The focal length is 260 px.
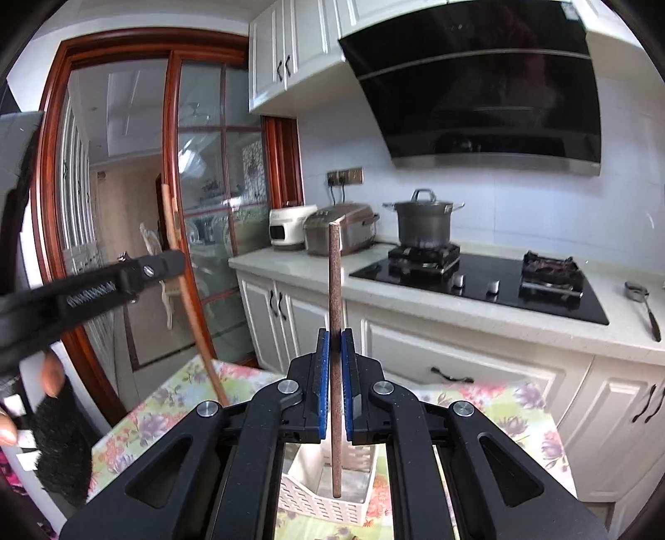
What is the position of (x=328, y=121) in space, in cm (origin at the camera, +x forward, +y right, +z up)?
(132.0, -3.3, 90.2)

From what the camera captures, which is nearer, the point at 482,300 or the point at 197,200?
the point at 482,300

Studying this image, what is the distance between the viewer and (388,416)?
69 mm

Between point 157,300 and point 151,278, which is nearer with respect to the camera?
point 151,278

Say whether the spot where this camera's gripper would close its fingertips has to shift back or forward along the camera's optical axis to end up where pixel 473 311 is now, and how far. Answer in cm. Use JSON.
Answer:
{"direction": "forward", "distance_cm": 39.4}

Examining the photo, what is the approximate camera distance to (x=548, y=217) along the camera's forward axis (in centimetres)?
73.9

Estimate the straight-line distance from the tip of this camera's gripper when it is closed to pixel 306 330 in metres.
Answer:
0.911

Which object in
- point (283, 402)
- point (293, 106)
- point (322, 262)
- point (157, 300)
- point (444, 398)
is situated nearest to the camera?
point (283, 402)

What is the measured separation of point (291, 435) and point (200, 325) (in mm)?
1482

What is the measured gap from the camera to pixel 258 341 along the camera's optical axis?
1.395 meters

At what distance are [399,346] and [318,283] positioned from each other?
329mm

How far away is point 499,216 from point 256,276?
1.123 metres

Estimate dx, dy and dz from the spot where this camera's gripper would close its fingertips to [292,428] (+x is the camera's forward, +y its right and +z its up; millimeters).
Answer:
(-65, -13, -8)

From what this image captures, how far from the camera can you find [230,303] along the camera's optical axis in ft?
5.017

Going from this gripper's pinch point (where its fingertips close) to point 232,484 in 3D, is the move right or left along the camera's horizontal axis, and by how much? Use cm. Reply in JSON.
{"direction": "left", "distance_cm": 2.4}

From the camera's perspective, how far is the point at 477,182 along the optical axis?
912 millimetres

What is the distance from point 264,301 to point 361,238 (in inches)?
21.17

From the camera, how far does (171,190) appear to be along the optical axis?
1.082 metres

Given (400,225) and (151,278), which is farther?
(400,225)

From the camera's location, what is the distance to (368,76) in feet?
2.518

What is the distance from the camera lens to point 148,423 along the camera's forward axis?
13.63 inches

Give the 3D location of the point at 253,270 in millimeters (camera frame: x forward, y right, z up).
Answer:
(1135, -368, 18)

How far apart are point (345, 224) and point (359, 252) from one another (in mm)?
145

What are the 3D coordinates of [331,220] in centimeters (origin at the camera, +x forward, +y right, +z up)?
(104.6, -1.0, 22.3)

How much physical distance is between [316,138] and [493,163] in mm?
1039

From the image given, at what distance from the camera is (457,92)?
0.644 metres

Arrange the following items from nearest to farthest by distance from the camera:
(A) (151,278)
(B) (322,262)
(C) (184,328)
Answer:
(A) (151,278) → (B) (322,262) → (C) (184,328)
